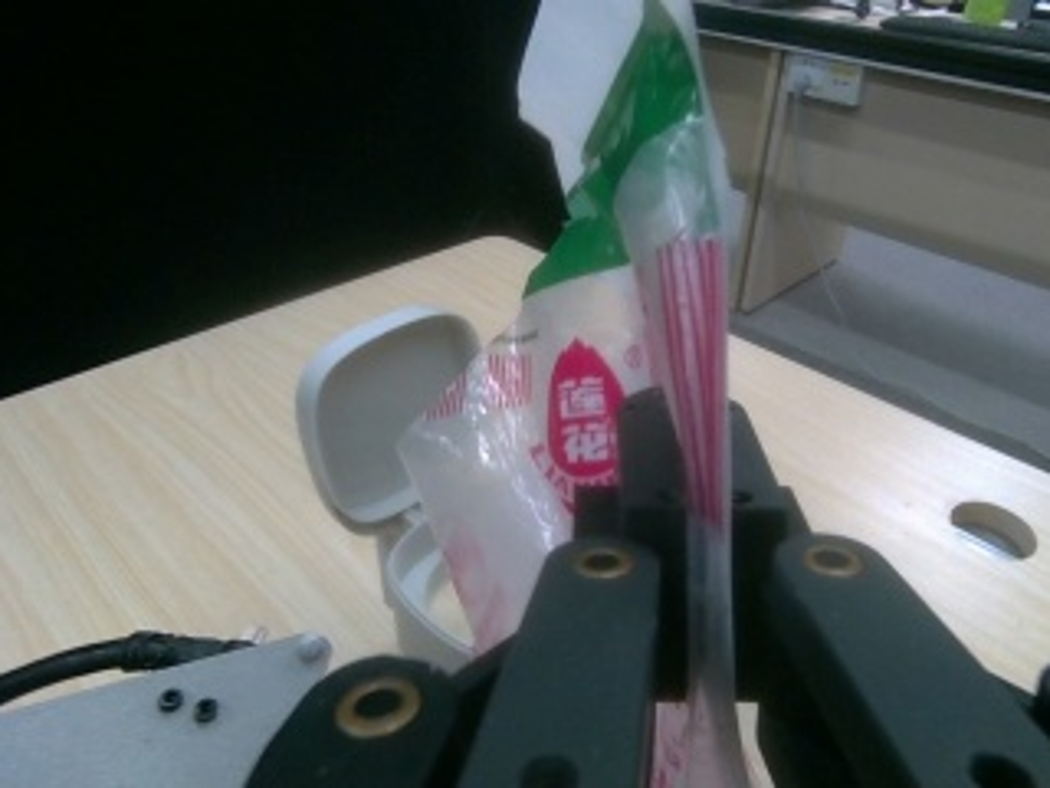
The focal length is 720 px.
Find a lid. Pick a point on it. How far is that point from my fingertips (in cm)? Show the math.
Where the fingertips would meet: pixel (662, 435), depth ≈ 11.2 cm
Lid: pixel (382, 369), depth ≈ 24.5 cm
Forward = object depth − fingertip depth = 24.5 − 11.2 = 13.3 cm
Right of the fingertips ≈ -8.6 cm
Down from the fingertips ≈ -1.5 cm
Straight-line distance = √(forward² + right² + down²) = √(13.3² + (-8.6)² + (-1.5)²) = 15.9 cm
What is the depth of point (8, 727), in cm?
13.2
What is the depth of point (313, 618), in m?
0.356
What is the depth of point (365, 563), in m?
0.387
